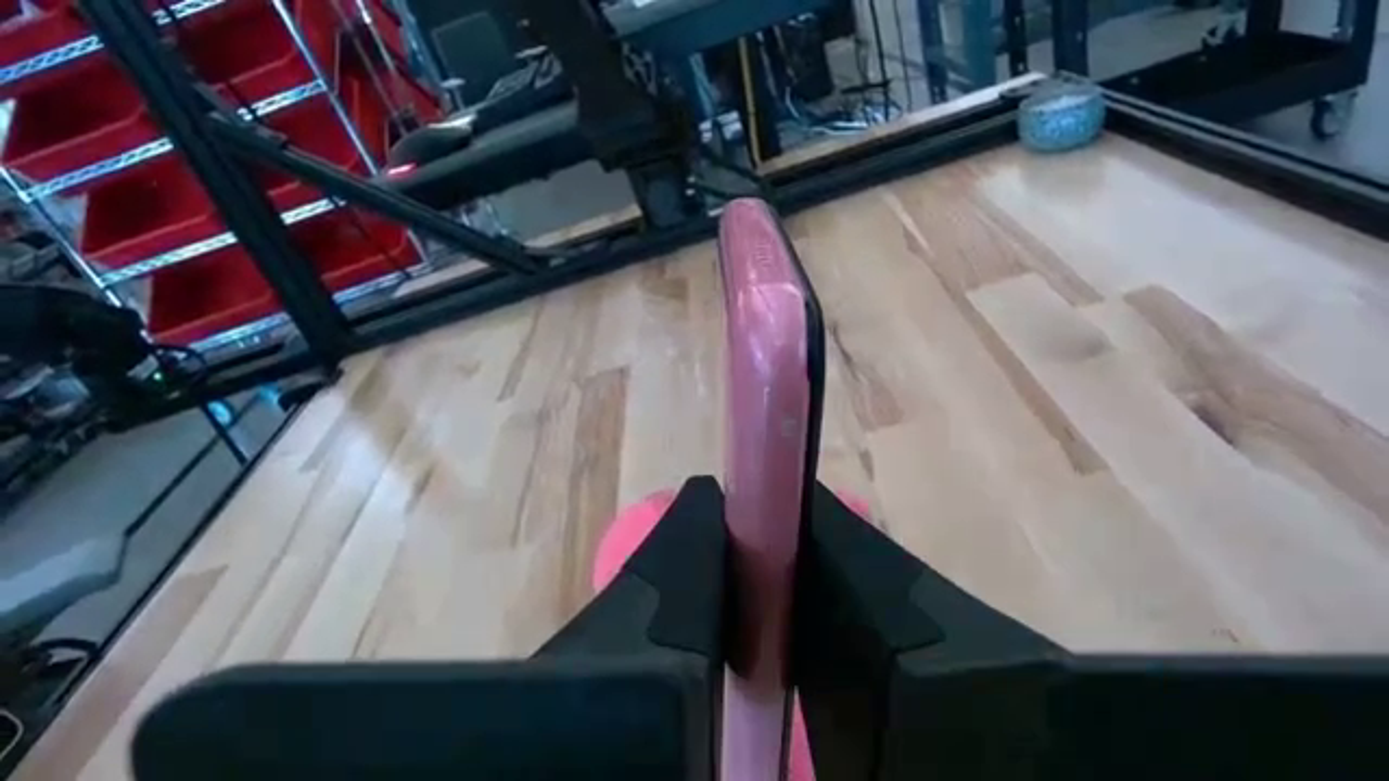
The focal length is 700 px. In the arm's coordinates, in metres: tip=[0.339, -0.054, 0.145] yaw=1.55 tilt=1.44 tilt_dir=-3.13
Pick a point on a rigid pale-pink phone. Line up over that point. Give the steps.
Rigid pale-pink phone: pixel (765, 372)
Where the gripper would land: below the image
Offset right in the image ~ 0.008 m
Offset up in the image ~ -0.025 m (measured parallel to the ground, though from here the point appears above the landing spot)
Image right, in the arm's axes = (cos(yaw), sin(yaw)) = (cos(1.55), sin(1.55)) = (0.021, 1.000)
Image up, in the arm's axes = (-sin(yaw), cos(yaw)) = (-1.000, 0.021)
Move = offset right * image right + offset up * image up = 0.008 * (0.021, 1.000) + (-0.025) * (-1.000, 0.021) = (0.025, 0.007) m
New position = tip + move = (0.339, -0.054) + (0.025, 0.007) = (0.364, -0.047) m
Length of the move = sqrt(0.025**2 + 0.007**2) = 0.026 m
Lined up before the move (within 0.02 m)? 0.026 >= 0.02, so no
